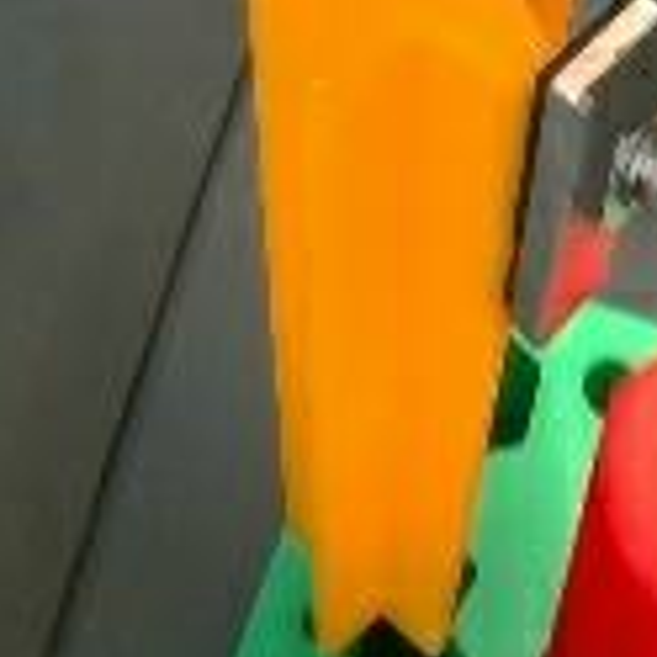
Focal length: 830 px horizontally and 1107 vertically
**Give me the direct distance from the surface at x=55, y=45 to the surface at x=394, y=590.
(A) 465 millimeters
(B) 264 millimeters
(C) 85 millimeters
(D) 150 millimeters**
B

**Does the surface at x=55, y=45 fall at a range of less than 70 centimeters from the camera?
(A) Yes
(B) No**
A

